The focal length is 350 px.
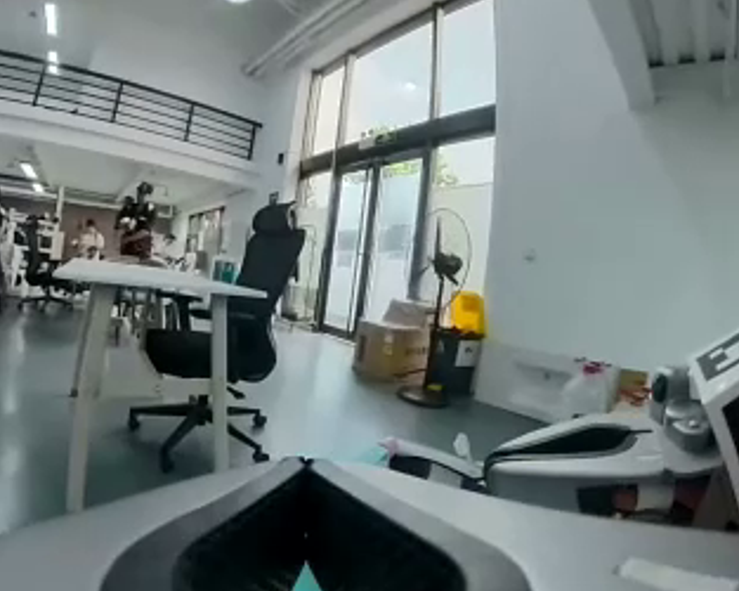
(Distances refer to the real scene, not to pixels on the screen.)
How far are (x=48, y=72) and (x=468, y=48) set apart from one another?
5749 millimetres

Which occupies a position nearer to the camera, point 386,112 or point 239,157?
point 386,112

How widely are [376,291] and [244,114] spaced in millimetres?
4114

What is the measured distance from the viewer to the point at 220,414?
3.334 feet

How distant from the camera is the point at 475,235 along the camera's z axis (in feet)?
11.40

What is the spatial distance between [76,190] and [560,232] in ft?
24.81

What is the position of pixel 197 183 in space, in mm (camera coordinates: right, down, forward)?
(-3034, -2048, 5717)

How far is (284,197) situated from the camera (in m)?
5.27

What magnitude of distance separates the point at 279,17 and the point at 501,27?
13.139ft

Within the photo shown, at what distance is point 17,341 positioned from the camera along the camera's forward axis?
6.111ft

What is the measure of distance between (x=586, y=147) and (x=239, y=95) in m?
5.52

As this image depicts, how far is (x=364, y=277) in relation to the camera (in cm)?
448.4

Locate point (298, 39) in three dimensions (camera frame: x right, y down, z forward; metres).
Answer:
(-0.954, -3.992, 4.748)

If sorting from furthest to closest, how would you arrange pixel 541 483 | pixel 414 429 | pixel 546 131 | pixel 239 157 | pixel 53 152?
pixel 239 157
pixel 53 152
pixel 546 131
pixel 414 429
pixel 541 483

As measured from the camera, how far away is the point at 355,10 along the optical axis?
4167 millimetres

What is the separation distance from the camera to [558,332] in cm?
264.8

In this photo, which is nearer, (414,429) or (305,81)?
(414,429)

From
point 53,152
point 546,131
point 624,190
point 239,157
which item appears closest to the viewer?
point 624,190

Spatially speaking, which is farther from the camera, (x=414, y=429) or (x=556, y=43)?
(x=556, y=43)

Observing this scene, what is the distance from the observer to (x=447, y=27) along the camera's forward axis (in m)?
3.75

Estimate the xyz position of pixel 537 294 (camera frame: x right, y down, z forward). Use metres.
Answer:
(1.323, -0.008, 2.775)

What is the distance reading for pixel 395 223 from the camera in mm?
4242

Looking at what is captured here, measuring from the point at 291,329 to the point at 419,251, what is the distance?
2076 mm
